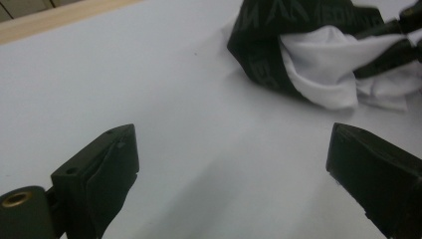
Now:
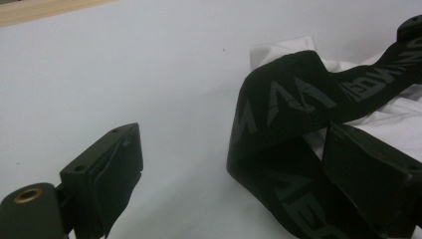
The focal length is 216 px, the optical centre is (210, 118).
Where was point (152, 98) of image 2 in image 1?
[133, 103]
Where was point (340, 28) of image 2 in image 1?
hidden
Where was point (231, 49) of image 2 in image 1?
[204, 51]
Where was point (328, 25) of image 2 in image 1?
hidden
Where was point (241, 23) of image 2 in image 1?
[212, 26]
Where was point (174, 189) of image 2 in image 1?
[158, 183]
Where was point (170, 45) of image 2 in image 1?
[147, 53]
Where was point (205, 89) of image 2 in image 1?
[181, 90]
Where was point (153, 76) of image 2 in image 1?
[133, 83]
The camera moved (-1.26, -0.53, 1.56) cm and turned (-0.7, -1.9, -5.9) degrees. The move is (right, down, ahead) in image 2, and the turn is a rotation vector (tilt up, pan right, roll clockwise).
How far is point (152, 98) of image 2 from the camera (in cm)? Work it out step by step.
In image 1: (133, 103)
Lens distortion: small
Corrected for the turn = (133, 103) rotated by (0.7, 1.9, 5.9) degrees = (143, 93)
Shift in x = 143 - 152 = -9 px, too small to triangulate
Estimated depth ≈ 17.3 cm
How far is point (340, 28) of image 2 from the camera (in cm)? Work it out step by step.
In image 1: hidden, so can't triangulate
Estimated depth ≈ 25.5 cm
